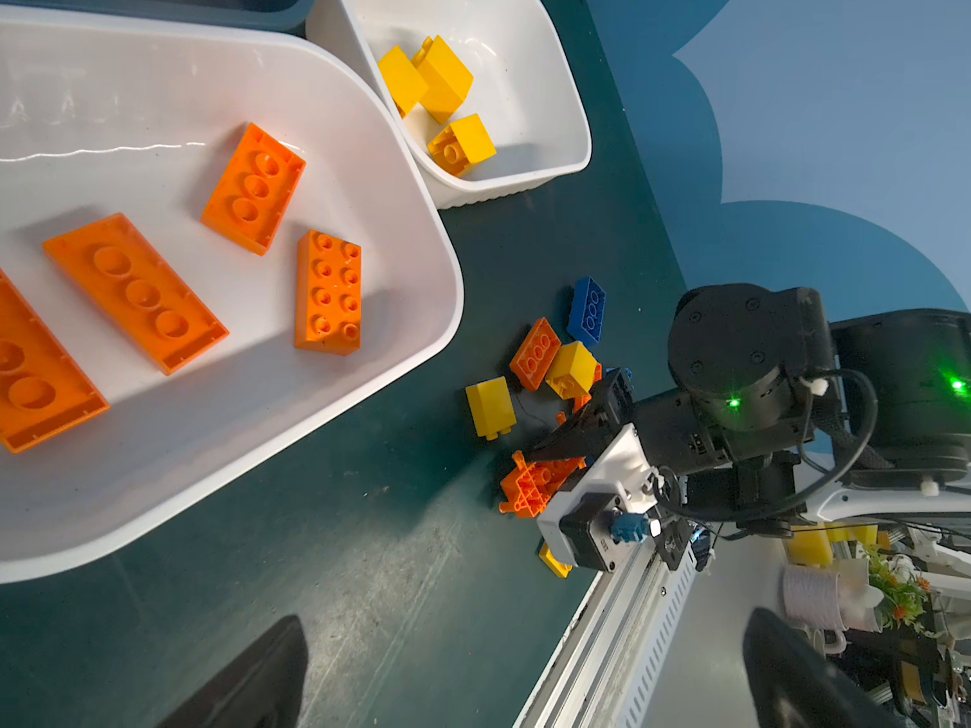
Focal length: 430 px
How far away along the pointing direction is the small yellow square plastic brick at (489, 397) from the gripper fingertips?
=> 0.237 metres
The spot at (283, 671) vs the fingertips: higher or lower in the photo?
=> Lower
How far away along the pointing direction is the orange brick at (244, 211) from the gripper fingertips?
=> 0.187 metres
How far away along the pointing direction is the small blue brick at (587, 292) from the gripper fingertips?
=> 0.385 metres
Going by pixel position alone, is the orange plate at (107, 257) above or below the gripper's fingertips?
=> Above
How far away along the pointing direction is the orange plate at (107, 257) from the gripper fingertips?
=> 0.132 metres
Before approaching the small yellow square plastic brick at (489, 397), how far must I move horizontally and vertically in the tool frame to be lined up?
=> 0.023 metres to the left and 0.076 metres down
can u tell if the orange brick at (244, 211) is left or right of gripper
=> Left
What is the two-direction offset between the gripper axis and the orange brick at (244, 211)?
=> 0.147 metres to the left and 0.059 metres up
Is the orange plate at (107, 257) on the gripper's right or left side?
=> Left
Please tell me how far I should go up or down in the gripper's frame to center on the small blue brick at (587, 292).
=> 0.041 metres down
